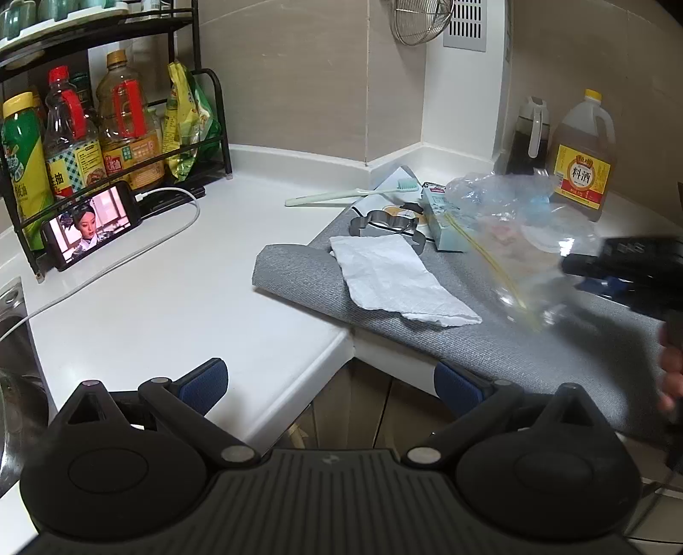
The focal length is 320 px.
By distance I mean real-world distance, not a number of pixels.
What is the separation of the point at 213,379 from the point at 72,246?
41.1 cm

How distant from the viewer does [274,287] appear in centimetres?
27.9

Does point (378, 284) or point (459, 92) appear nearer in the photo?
point (378, 284)

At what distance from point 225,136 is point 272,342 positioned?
1.471 ft

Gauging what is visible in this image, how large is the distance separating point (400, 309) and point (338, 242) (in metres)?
0.12

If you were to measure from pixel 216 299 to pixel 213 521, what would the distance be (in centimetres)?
27.4

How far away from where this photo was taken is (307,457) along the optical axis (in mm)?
58

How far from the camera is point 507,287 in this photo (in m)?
0.29

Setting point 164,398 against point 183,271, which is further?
point 183,271

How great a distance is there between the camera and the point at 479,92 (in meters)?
0.46

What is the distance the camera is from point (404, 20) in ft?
1.13

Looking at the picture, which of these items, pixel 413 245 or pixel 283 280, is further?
pixel 413 245

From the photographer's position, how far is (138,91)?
1.185 ft

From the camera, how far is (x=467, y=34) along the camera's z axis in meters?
0.40

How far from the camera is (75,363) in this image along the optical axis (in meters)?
0.22

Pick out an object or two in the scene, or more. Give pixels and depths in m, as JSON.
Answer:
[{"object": "phone", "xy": [92, 226], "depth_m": 0.369}, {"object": "metal cookie cutter", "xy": [388, 222], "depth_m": 0.378}, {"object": "pale green box", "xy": [444, 226], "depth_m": 0.334}, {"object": "white counter", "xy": [171, 308], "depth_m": 0.284}, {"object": "pale green toothbrush", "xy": [342, 194], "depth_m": 0.435}, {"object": "cooking wine jug", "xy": [583, 158], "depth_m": 0.423}]

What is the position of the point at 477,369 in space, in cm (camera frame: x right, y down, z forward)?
(10.2, 6.1, 20.5)

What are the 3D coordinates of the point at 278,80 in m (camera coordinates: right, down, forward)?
(-0.090, -0.331, 0.432)
